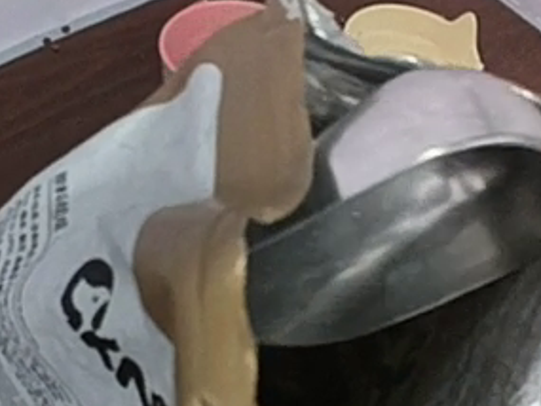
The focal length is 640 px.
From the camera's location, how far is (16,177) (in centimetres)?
48.3

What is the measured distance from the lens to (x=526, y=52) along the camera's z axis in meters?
0.668

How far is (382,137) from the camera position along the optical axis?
119 mm

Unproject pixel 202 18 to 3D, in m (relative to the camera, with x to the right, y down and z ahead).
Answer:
(-0.058, -0.165, 0.552)

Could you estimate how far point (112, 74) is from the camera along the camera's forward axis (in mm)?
565

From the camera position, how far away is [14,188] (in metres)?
0.477

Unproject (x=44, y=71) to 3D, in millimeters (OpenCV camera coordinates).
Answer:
(-206, -127, 563)

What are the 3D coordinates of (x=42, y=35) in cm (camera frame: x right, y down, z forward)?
(-22.6, -17.5, 60.8)

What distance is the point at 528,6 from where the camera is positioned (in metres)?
0.768

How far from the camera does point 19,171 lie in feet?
1.602

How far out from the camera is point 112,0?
2.125ft

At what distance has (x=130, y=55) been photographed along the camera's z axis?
0.583m
